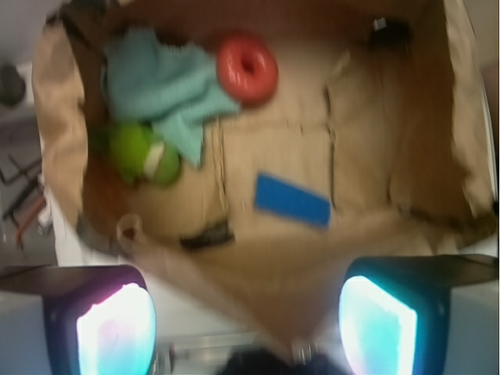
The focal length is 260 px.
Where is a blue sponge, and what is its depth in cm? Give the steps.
Position in the image: (292, 201)
Edges: (255, 190), (329, 210)
Size in pixels = sqrt((329 - 255)^2 + (210 - 190)^2) = 77 px
Physical size ≈ 7.2 cm
Depth = focal length * physical size / size in pixels = 260 * 7.2 / 77 = 24.3 cm
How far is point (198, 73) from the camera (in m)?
0.229
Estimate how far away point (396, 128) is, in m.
0.240
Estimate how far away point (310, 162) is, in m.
0.253
